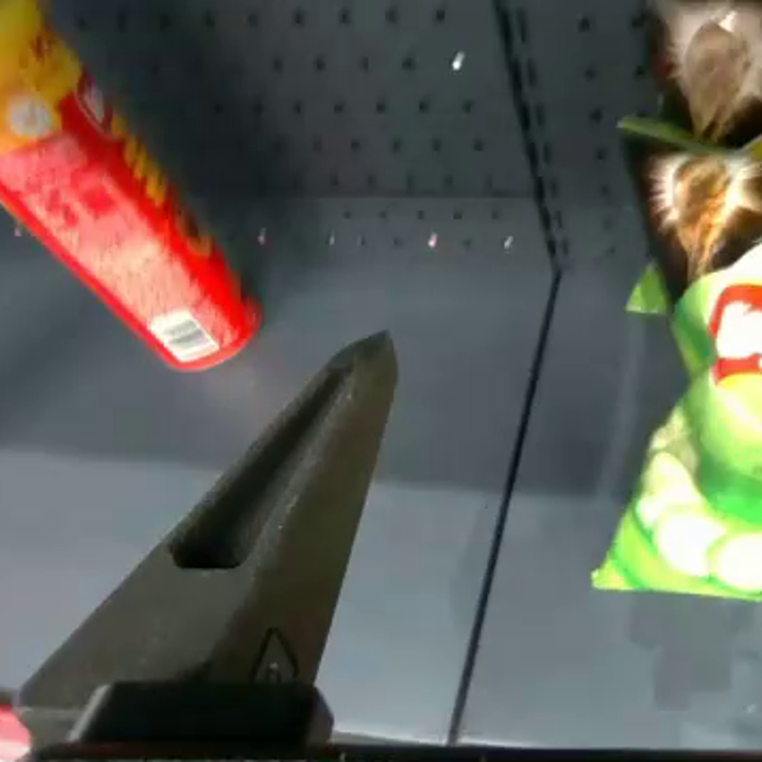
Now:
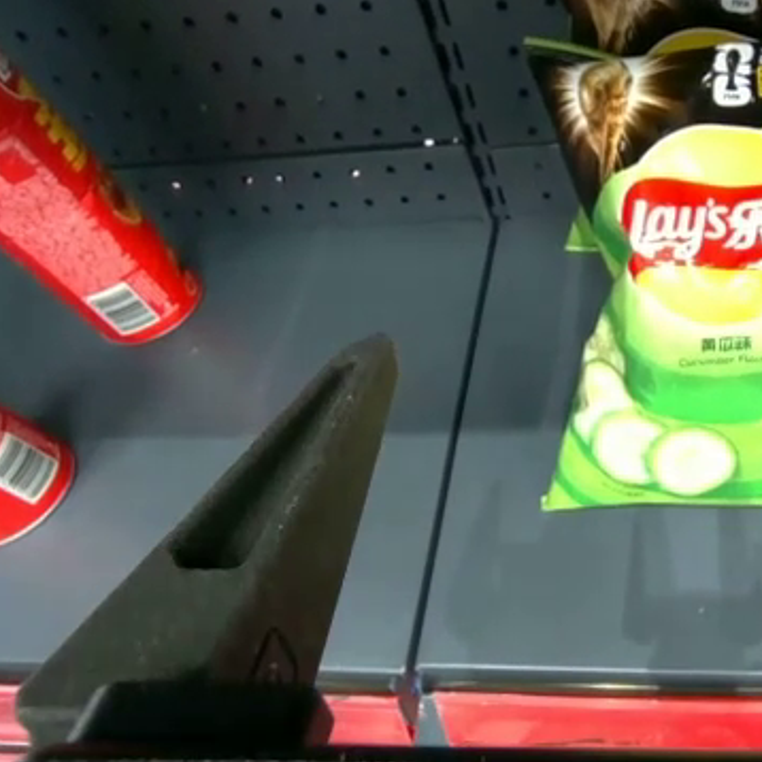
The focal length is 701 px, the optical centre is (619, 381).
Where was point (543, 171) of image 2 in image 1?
[612, 228]
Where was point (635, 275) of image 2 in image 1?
[719, 378]
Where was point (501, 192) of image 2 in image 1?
[565, 245]
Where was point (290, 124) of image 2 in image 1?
[363, 165]
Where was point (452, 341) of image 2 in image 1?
[508, 397]
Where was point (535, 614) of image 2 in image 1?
[580, 696]
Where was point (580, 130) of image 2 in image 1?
[670, 223]
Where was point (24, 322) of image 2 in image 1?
[85, 337]
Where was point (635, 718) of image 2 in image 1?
out of view
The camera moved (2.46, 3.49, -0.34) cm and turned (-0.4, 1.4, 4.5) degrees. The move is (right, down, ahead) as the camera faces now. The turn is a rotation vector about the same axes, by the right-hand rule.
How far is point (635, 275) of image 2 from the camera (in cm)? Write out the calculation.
Match in image 1: (719, 378)
Lens distortion: small
Without the rotation = (719, 378) rotated by (0.4, -1.4, -4.5) degrees = (701, 366)
Parallax in y = 366 - 275 = 91 px
Pixels from centre = 366 - 381 = -15 px
Depth = (focal length * move down - pixels from centre * move ahead) / parallax = (701 * 3.49 - (-15) * (-0.34)) / 91 = (2446.49 - 5.1) / 91 = 2441.39 / 91 = 26.8 cm
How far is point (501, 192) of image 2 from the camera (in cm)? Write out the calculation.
Match in image 1: (565, 245)
Lens distortion: small
Without the rotation = (565, 245) rotated by (0.4, -1.4, -4.5) degrees = (537, 245)
Parallax in y = 245 - 192 = 53 px
Pixels from centre = 245 - 381 = -136 px
Depth = (focal length * move down - pixels from centre * move ahead) / parallax = (701 * 3.49 - (-136) * (-0.34)) / 53 = (2446.49 - 46.24) / 53 = 2400.25 / 53 = 45.3 cm
